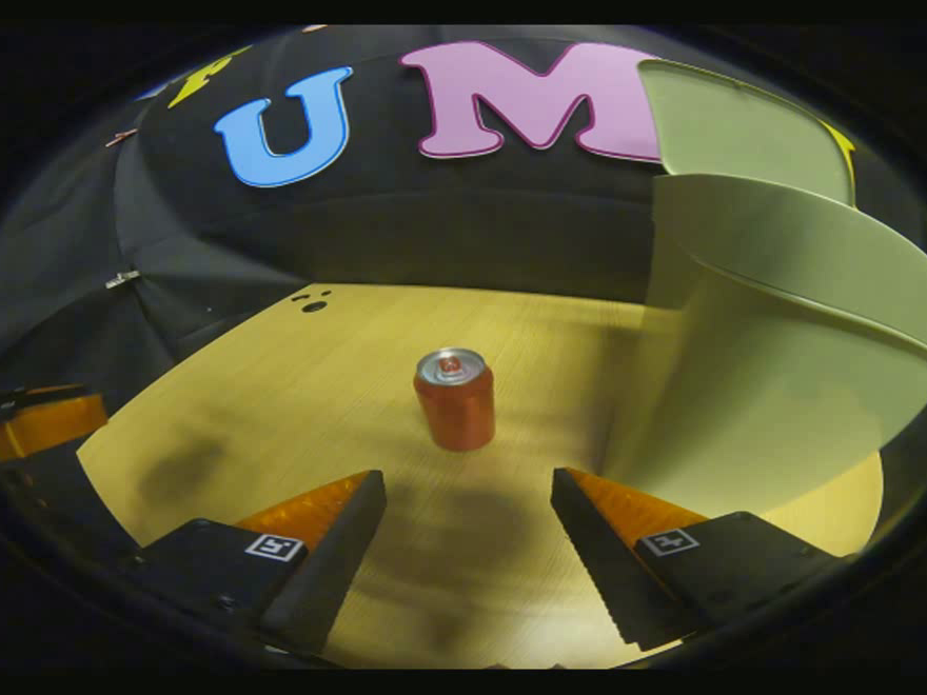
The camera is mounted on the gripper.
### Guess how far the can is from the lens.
around 27.6 centimetres

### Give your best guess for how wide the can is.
around 6.4 centimetres

